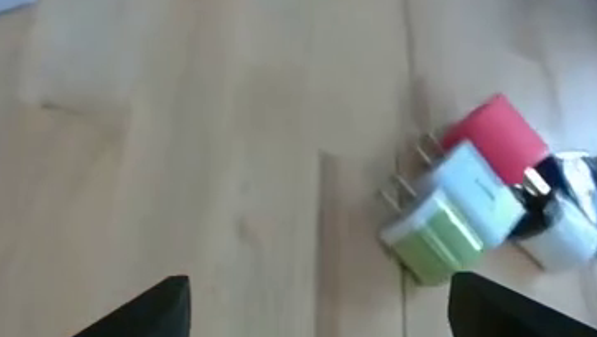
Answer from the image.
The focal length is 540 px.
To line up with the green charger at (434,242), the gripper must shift right.
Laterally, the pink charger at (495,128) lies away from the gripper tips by 3.7 inches to the right.
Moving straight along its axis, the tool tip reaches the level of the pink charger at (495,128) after 6.6 inches.
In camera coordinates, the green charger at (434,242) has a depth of 8.9 inches.
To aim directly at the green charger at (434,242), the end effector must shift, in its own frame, down.
